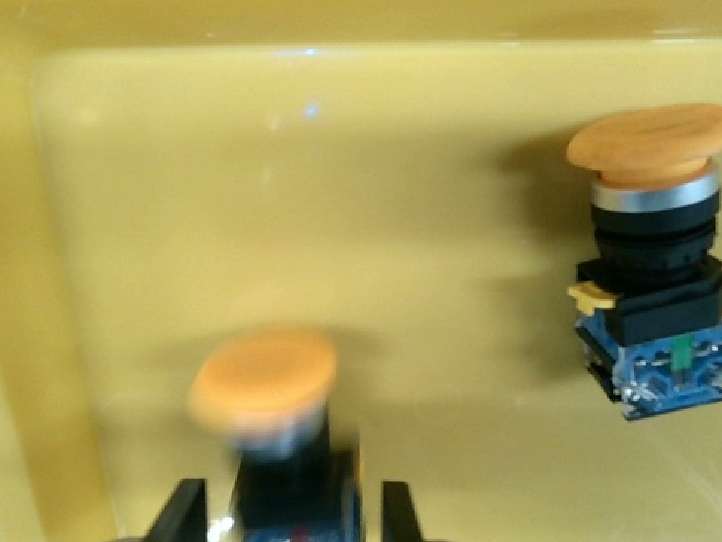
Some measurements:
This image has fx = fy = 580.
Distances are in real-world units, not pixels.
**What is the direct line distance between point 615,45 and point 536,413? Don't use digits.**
Twelve centimetres.

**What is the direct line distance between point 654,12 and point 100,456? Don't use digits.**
Twenty-one centimetres.

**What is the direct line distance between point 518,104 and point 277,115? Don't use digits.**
Seven centimetres.

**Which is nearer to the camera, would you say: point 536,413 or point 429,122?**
Point 429,122.

